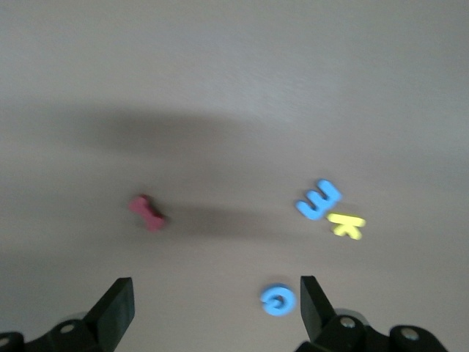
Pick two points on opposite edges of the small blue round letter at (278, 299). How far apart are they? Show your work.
Actual size ≈ 3.1 cm
Edge pixels: (278, 284), (278, 316)
Size in pixels = 316 - 284 = 32 px
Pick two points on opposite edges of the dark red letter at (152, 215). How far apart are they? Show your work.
Actual size ≈ 3.5 cm
Edge pixels: (135, 197), (162, 227)
Size in pixels = √((162 - 135)² + (227 - 197)²) = 40 px
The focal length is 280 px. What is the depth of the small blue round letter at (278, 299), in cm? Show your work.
Distance = focal length · actual size / size in pixels = 280 · 3.1 / 32 = 27.1 cm
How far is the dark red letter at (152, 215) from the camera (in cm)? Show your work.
Distance = focal length · actual size / size in pixels = 280 · 3.5 / 40 = 24.5 cm
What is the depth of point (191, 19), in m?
0.22
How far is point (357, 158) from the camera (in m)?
0.25
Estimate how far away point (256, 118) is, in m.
0.24
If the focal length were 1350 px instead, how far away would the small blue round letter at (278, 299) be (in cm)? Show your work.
Distance = focal length · actual size / size in pixels = 1350 · 3.1 / 32 = 130.8 cm
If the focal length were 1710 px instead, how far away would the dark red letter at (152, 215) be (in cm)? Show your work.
Distance = focal length · actual size / size in pixels = 1710 · 3.5 / 40 = 149.6 cm
